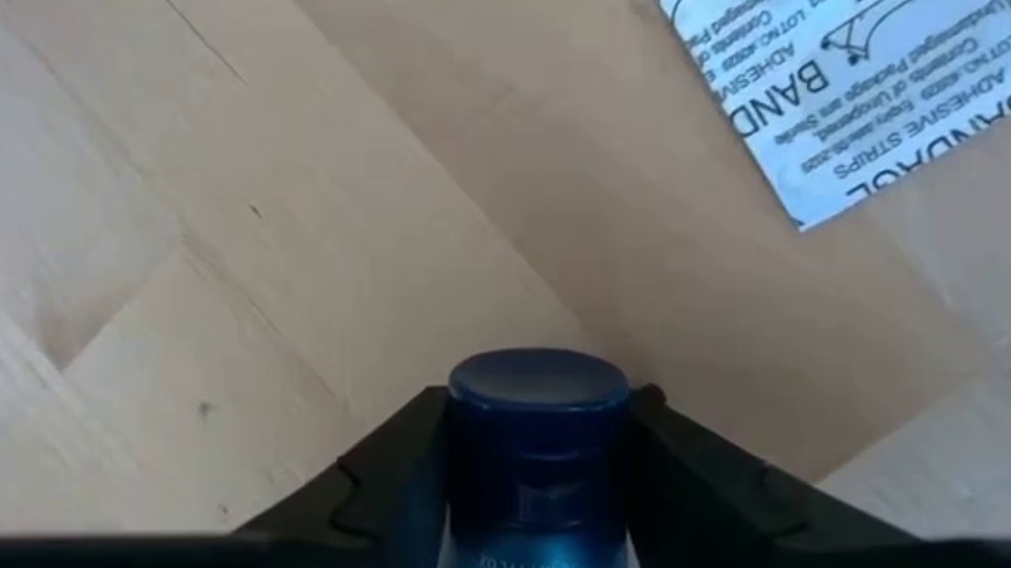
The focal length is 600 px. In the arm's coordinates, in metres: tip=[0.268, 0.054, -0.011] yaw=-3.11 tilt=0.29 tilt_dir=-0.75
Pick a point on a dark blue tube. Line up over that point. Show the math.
Dark blue tube: pixel (533, 554)
Going straight down, the gripper lands at: (537, 414)
Offset right in the picture ≈ 0.003 m
Offset up in the picture ≈ -0.013 m
Picture right, in the arm's axes = (cos(yaw), sin(yaw)) = (cos(-3.11), sin(-3.11)) = (-1.000, -0.032)
Picture up, in the arm's axes = (-sin(yaw), cos(yaw)) = (0.032, -1.000)
Move = offset right * picture right + offset up * picture up = 0.003 * (-1.000, -0.032) + (-0.013) * (0.032, -1.000) = (-0.003, 0.013) m
New position = tip + move = (0.268, 0.054) + (-0.003, 0.013) = (0.265, 0.067) m
Length of the move = sqrt((-0.003)^2 + 0.013^2) = 0.013 m
Already lined up (within 0.02 m)? 0.013 < 0.02, so yes
